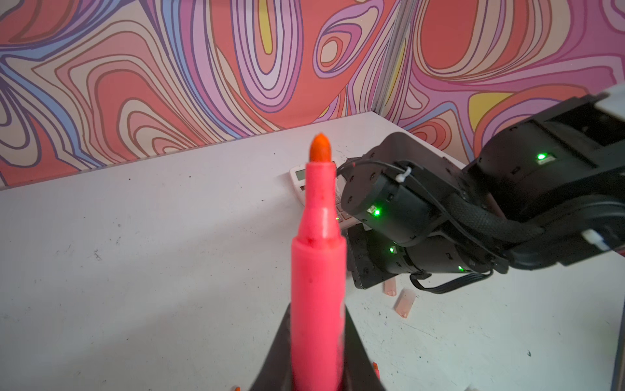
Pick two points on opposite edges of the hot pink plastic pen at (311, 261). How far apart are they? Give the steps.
Real size ≈ 1.4 cm
Opposite edges: (291, 261), (346, 262)
Size in the image = sqrt((346 - 291)^2 + (262 - 261)^2) = 55 px
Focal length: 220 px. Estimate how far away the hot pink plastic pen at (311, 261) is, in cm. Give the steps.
Distance = focal length * real size / size in the image = 220 * 1.4 / 55 = 5.6 cm
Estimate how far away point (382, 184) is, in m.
0.150
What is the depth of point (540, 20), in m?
0.476
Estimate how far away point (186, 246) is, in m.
0.332
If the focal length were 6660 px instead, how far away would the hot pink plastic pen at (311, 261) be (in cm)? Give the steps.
Distance = focal length * real size / size in the image = 6660 * 1.4 / 55 = 169.5 cm
